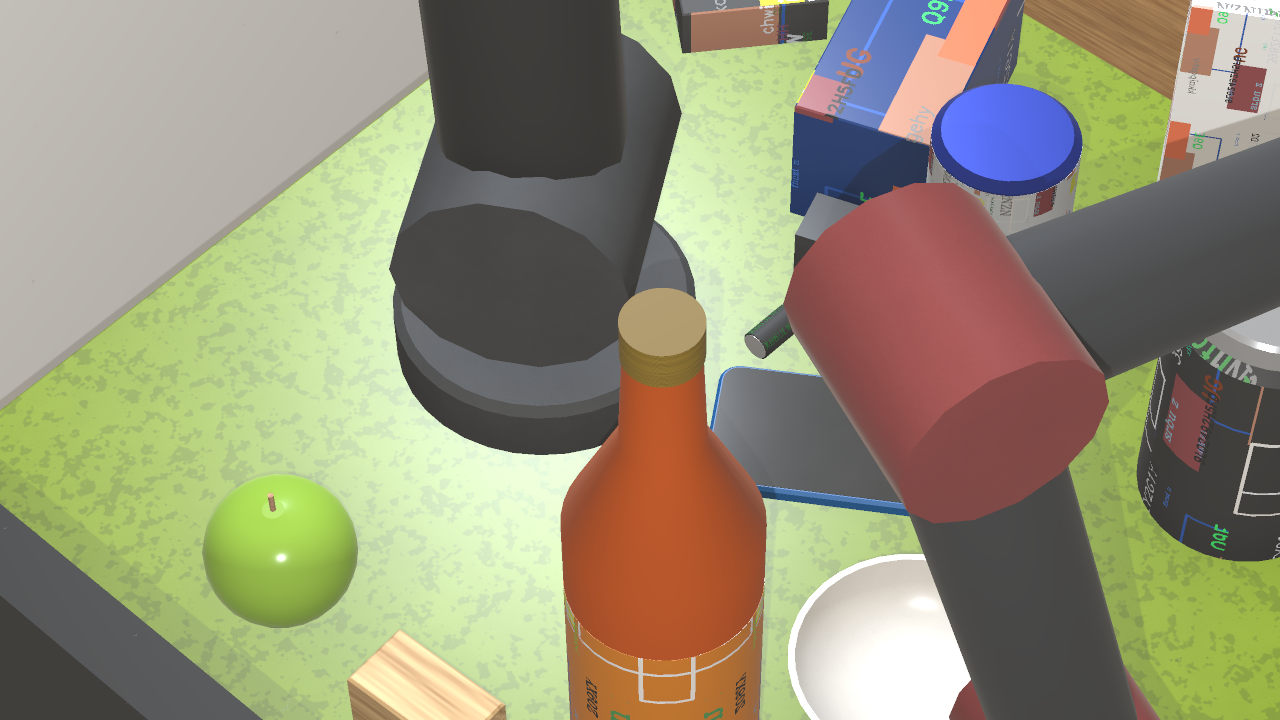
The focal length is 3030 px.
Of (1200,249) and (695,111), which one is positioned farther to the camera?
(695,111)

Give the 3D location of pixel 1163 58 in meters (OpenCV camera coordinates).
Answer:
(0.426, -0.245, 2.465)

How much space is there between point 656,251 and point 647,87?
102mm

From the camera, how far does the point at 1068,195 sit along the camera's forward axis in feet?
4.34

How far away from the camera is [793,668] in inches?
49.80

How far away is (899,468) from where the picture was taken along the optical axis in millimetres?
792

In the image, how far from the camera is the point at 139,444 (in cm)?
137.1

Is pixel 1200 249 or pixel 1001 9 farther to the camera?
pixel 1001 9

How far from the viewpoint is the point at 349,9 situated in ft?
5.41

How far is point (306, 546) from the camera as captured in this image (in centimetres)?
126.7

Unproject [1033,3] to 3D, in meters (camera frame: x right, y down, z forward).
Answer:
(0.326, -0.295, 2.506)

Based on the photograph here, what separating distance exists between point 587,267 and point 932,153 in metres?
0.17

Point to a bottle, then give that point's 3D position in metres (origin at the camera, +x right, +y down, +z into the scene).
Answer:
(663, 542), at (0.008, 0.065, 1.077)

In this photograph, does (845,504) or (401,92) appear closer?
(845,504)

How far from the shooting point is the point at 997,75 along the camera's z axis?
4.825 feet

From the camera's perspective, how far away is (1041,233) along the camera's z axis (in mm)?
839

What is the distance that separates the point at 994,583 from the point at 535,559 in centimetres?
47.0

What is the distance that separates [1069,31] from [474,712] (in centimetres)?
138.2
